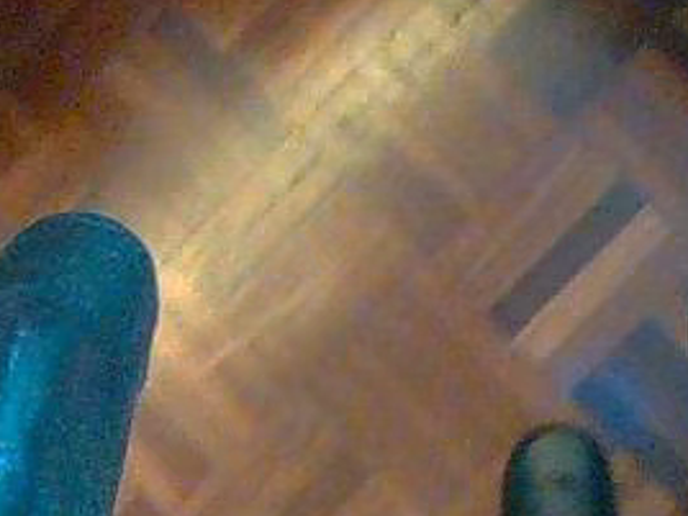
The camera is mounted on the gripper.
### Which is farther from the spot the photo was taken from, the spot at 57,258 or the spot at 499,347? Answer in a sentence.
Of the spot at 57,258 and the spot at 499,347, the one with the larger depth is the spot at 499,347.

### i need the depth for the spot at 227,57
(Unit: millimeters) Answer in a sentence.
The camera sees the spot at 227,57 at a depth of 705 mm.

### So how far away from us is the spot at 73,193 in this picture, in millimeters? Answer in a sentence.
The estimated depth of the spot at 73,193 from the camera is 713 mm.

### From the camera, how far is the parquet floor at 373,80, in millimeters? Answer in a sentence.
The estimated depth of the parquet floor at 373,80 from the camera is 690 mm.

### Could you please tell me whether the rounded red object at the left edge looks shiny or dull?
The rounded object at the left edge is actually blue-teal rather than red, and it looks somewhat shiny.

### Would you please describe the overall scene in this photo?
The photo is a blurry, grainy view of a brownish surface with a wood-like pattern of strips, crossed by a diagonal streak of yellowish light. Rounded, finger-like shapes come in at the left edge and the bottom right, and they probably belong to the gripper. There are also some darker and bluish patches on the right side.

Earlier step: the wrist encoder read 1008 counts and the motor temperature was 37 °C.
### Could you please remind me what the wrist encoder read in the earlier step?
The wrist encoder read 1008 counts.

